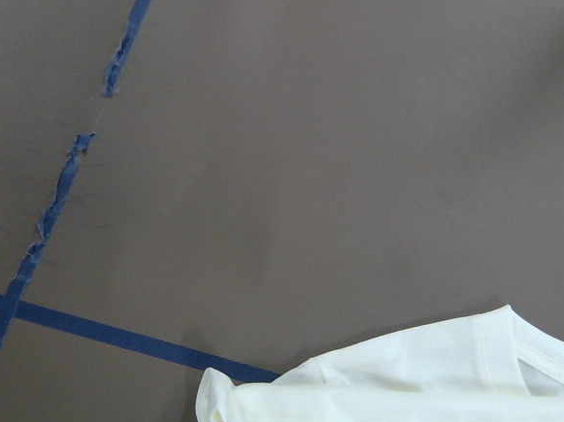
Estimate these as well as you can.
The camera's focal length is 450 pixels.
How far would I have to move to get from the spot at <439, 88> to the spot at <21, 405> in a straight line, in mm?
The distance is about 338 millimetres.

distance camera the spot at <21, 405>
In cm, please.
Close to 24.3 centimetres.

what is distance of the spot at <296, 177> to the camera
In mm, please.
The spot at <296, 177> sits about 302 millimetres away.

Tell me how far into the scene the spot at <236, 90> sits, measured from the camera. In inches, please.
12.4 inches.

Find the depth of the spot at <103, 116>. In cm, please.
Close to 29.6 centimetres.

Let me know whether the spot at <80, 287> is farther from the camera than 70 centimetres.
no

